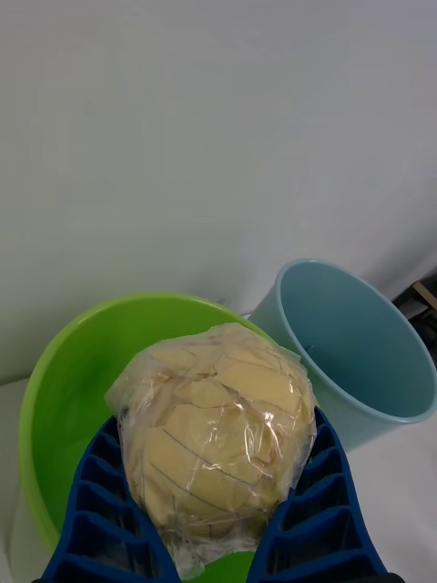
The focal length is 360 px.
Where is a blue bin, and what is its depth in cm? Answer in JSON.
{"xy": [361, 361], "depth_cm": 38.1}
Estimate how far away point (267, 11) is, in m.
0.214
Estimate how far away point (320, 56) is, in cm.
26.3
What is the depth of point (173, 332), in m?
0.249
